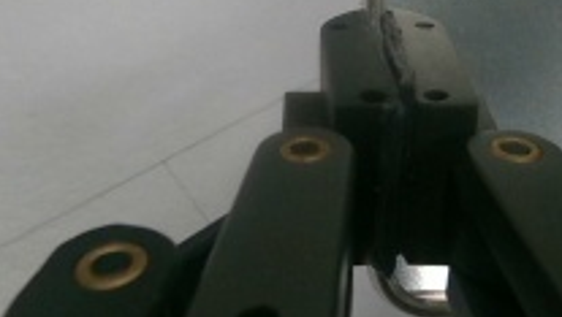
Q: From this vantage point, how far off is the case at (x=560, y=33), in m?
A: ~0.152 meters
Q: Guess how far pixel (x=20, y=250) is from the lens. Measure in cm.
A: ~18.8 centimeters
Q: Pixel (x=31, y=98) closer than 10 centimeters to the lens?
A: no
